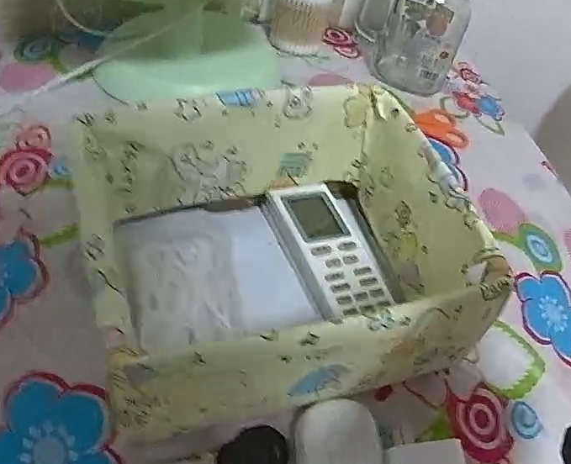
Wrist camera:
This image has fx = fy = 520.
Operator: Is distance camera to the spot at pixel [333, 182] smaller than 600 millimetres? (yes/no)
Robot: yes
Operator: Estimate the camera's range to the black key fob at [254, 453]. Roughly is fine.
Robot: 251 millimetres
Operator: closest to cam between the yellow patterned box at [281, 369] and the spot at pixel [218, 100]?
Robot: the yellow patterned box at [281, 369]
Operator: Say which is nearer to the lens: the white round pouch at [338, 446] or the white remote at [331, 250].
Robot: the white round pouch
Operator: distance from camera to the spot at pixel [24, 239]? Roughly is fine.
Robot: 310 millimetres
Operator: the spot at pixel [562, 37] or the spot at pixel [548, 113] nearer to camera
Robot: the spot at pixel [562, 37]
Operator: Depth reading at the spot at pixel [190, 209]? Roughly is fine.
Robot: 338 millimetres
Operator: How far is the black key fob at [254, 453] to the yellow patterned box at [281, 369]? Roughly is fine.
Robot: 74 millimetres
